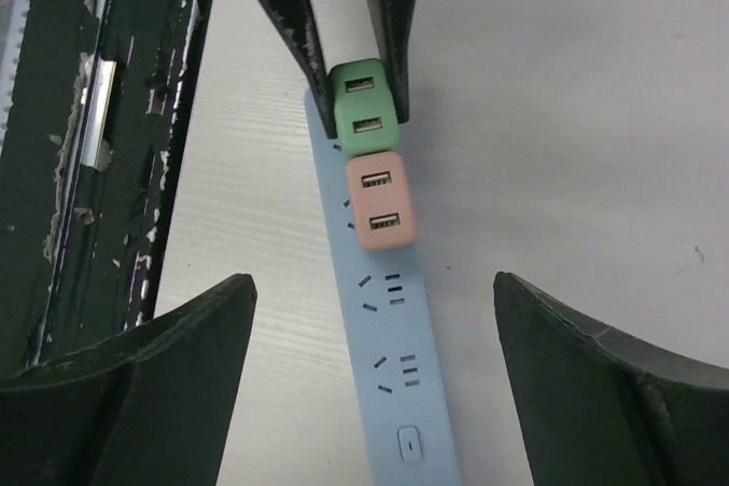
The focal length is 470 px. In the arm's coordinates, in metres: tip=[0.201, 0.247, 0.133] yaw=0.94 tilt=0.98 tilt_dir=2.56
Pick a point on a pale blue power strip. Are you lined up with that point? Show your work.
Pale blue power strip: at (377, 276)
Where the gripper would land if lowered straight down: (385, 277)
Error right in the image ≈ -0.004 m
Error up in the image ≈ 0.001 m
Image right, in the arm's axes = (cos(yaw), sin(yaw)) = (cos(0.94), sin(0.94)) = (0.590, 0.808)
Image up, in the arm's axes = (-sin(yaw), cos(yaw)) = (-0.808, 0.590)
Move = error right × image right + error up × image up = -0.004 × (0.590, 0.808) + 0.001 × (-0.808, 0.590) = (-0.003, -0.003) m
Goal = tip + move = (0.201, 0.247) + (-0.003, -0.003) = (0.198, 0.244) m
Distance to move = √((-0.003)² + (-0.003)²) = 0.004 m
Lined up (within 0.02 m)? 0.004 < 0.02, so yes
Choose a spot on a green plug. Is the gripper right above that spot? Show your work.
Green plug: at (364, 102)
Where the gripper would land if lowered straight down: (385, 277)
Error right in the image ≈ -0.006 m
Error up in the image ≈ 0.073 m
Image right, in the arm's axes = (cos(yaw), sin(yaw)) = (cos(0.94), sin(0.94)) = (0.590, 0.808)
Image up, in the arm's axes = (-sin(yaw), cos(yaw)) = (-0.808, 0.590)
Move = error right × image right + error up × image up = -0.006 × (0.590, 0.808) + 0.073 × (-0.808, 0.590) = (-0.063, 0.038) m
Goal = tip + move = (0.201, 0.247) + (-0.063, 0.038) = (0.138, 0.285) m
Distance to move = √((-0.063)² + 0.038²) = 0.074 m
Lined up (within 0.02 m)? 0.074 ≥ 0.02, so no
